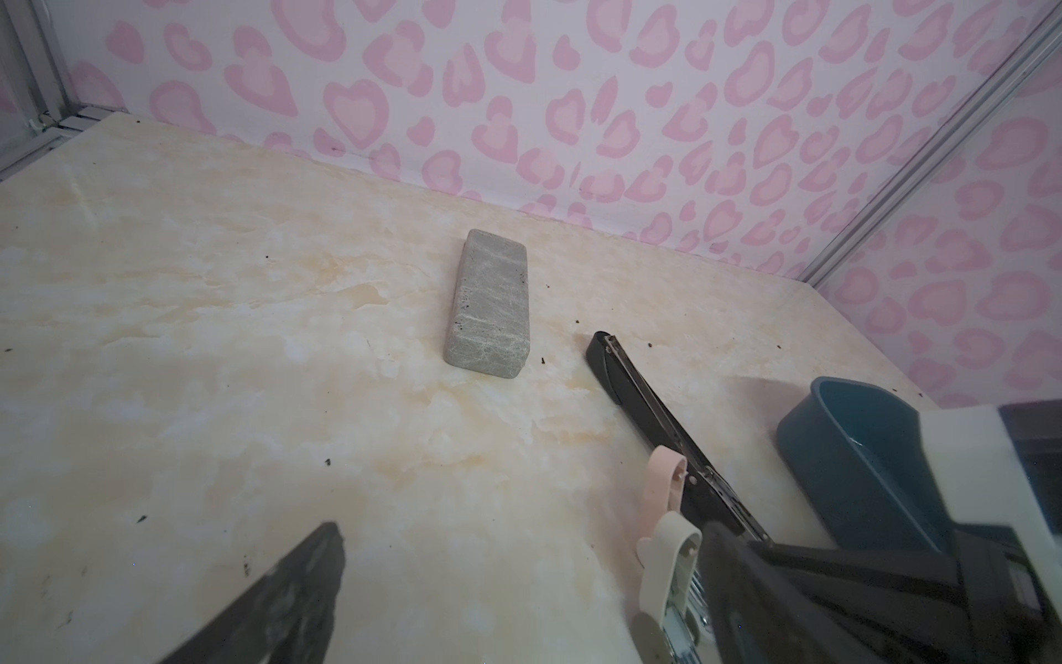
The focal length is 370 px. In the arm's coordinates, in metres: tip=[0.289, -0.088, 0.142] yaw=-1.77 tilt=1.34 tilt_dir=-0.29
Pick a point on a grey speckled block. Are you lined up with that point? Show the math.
Grey speckled block: pixel (488, 335)
Where the gripper would land, going straight down: (419, 663)
Gap right in the picture ~ 0.014 m
Gap up in the picture ~ 0.182 m
Picture right, in the arm's axes = (cos(yaw), sin(yaw)) = (cos(-1.77), sin(-1.77)) = (-0.198, -0.980)
Picture up, in the arm's axes = (-sin(yaw), cos(yaw)) = (0.980, -0.198)
Move = gap right * picture right + gap up * picture up = 0.014 * (-0.198, -0.980) + 0.182 * (0.980, -0.198) = (0.176, -0.050) m
New position = tip + move = (0.289, -0.088) + (0.176, -0.050) = (0.465, -0.138) m
Length of the move = sqrt(0.176**2 + (-0.050)**2) = 0.183 m
Lined up (within 0.02 m)? 0.183 >= 0.02, so no
